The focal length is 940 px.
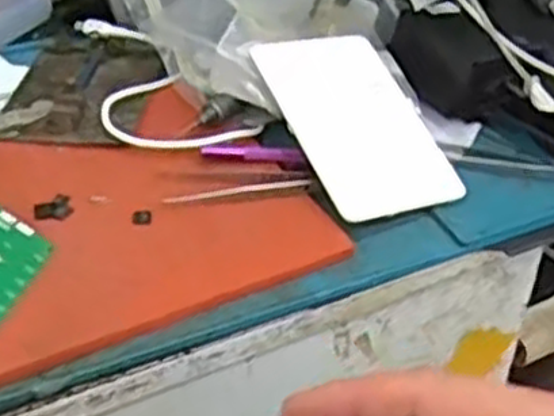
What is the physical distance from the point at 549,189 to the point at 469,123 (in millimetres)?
77

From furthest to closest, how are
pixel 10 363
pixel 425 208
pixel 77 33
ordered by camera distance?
pixel 77 33 > pixel 425 208 > pixel 10 363

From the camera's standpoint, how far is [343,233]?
1.734 ft

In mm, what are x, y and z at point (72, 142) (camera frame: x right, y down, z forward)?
(-125, -40, 585)

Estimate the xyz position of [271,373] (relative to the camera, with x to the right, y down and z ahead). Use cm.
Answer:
(-0.3, 9.8, 55.8)

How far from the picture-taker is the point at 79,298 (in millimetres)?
491

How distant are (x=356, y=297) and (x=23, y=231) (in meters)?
0.184

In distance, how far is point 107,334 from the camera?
1.573 ft

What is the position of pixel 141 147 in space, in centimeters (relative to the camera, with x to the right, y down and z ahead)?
(-8.2, -3.7, 57.8)

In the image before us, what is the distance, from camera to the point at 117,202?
543mm

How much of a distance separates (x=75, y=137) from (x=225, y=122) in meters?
0.094

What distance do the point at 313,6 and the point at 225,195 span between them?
19.0cm

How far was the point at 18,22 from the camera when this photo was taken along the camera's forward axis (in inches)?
27.59

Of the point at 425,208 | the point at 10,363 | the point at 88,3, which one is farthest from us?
the point at 88,3

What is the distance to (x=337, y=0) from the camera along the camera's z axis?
0.676m

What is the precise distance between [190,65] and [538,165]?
237mm

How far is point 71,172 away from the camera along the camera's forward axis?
56.2 cm

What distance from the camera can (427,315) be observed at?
1.901ft

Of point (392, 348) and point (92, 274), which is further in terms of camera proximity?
point (392, 348)

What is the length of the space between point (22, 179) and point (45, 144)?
0.034 meters

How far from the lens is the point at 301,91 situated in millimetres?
578

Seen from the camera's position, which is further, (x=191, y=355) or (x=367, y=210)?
(x=367, y=210)
